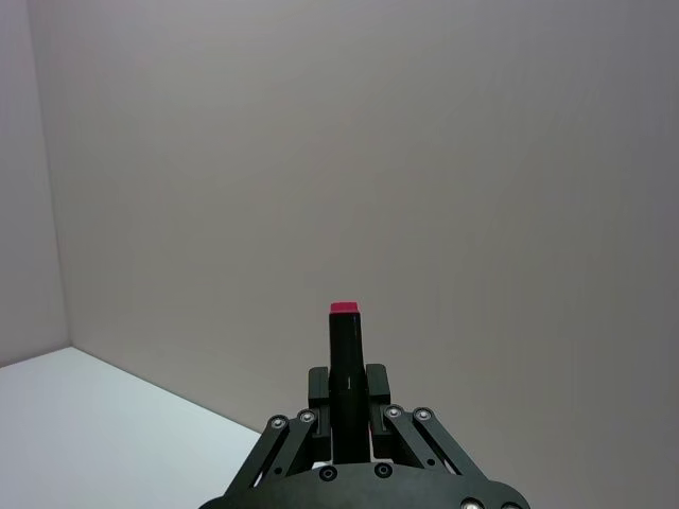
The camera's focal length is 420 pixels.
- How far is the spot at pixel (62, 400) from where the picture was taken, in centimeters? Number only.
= 59.0
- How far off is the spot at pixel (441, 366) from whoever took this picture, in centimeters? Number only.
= 38.0
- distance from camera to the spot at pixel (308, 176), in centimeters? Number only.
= 42.8
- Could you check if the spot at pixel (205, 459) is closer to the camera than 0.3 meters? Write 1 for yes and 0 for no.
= 0
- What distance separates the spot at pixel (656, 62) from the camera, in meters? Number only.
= 0.264
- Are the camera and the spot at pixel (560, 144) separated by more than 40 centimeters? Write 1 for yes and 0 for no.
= 0
